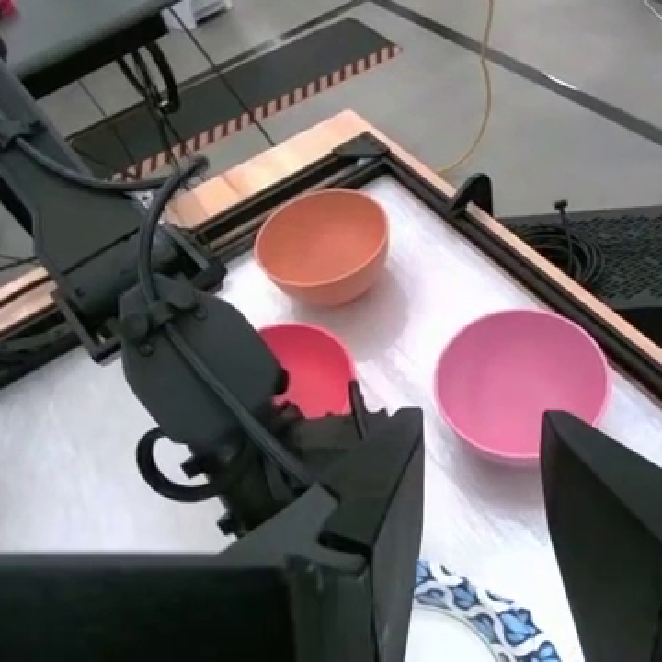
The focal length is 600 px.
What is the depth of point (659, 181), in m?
2.05
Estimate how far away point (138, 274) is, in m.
0.31
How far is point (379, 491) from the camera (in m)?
0.07
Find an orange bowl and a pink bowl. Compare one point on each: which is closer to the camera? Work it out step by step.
Orange bowl: at (319, 251), depth ≈ 76.4 cm
Pink bowl: at (523, 365), depth ≈ 58.5 cm
Compare the depths: 58.5 < 76.4
Closer to the camera: pink bowl
